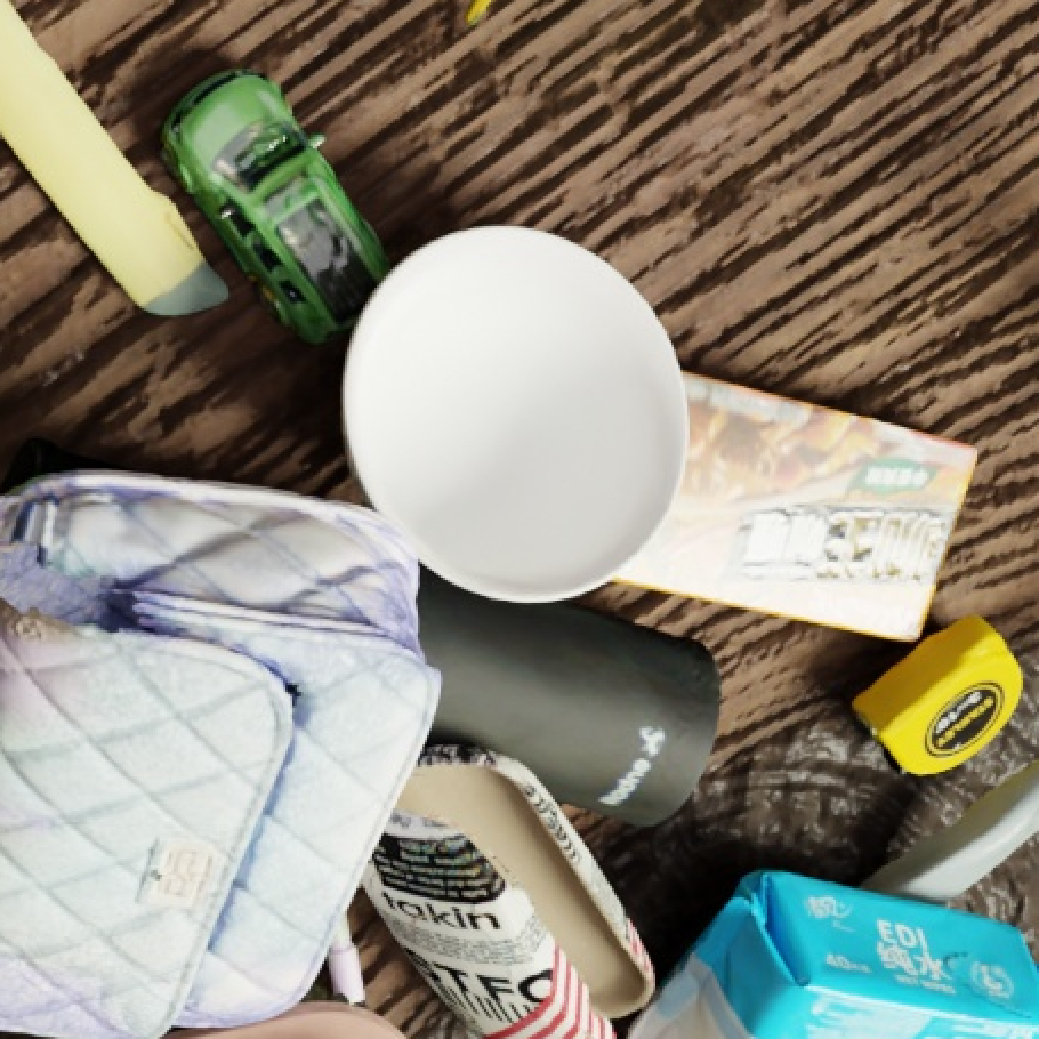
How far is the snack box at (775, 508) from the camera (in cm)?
73.9
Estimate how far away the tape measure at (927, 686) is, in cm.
77.2
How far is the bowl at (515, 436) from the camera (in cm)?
67.5
